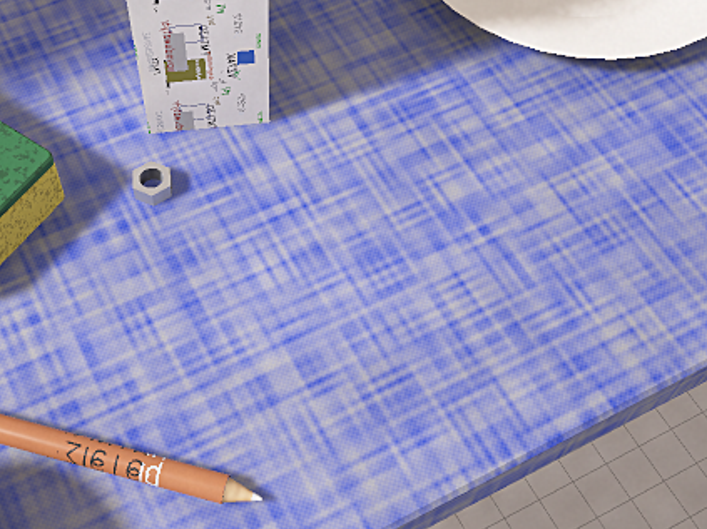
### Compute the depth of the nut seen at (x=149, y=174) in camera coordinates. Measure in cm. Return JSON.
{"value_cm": 46.1}

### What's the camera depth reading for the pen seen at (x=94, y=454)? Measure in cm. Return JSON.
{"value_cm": 39.0}

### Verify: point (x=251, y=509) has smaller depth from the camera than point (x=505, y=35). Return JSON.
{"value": true}

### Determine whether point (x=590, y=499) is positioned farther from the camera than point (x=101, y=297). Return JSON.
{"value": true}

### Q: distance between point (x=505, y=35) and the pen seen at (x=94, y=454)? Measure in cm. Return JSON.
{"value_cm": 26.1}

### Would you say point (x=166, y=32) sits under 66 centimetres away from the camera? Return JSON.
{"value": true}

